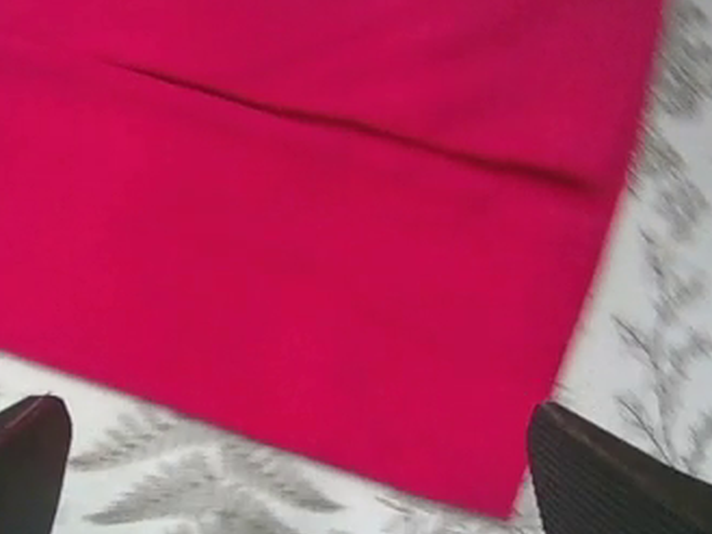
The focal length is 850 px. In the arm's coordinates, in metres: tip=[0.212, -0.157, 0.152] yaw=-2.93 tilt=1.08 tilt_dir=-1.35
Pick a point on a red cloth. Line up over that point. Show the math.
Red cloth: pixel (221, 104)
Where the gripper would land: (304, 454)
Error right in the image ≈ -0.029 m
Error up in the image ≈ 0.120 m
Image right, in the arm's axes = (cos(yaw), sin(yaw)) = (cos(-2.93), sin(-2.93)) = (-0.978, -0.210)
Image up, in the arm's axes = (-sin(yaw), cos(yaw)) = (0.210, -0.978)
Move = error right × image right + error up × image up = -0.029 × (-0.978, -0.210) + 0.120 × (0.210, -0.978) = (0.054, -0.111) m
New position = tip + move = (0.212, -0.157) + (0.054, -0.111) = (0.266, -0.268) m
Length of the move = √(0.054² + (-0.111)²) = 0.123 m
Lined up before moving (within 0.02 m)? 0.123 ≥ 0.02, so no
